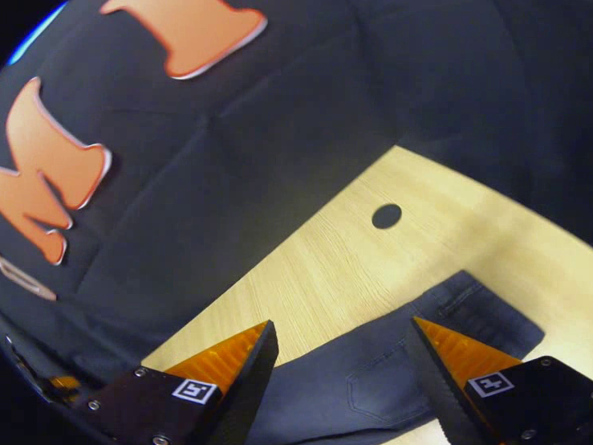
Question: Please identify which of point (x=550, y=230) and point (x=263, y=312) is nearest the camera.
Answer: point (x=550, y=230)

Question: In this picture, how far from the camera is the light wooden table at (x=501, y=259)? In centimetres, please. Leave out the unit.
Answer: 24.5

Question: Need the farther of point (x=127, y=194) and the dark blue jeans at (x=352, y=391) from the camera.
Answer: point (x=127, y=194)

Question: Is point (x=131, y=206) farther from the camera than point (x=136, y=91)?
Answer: yes

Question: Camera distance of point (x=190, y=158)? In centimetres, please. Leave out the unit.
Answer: 36.6

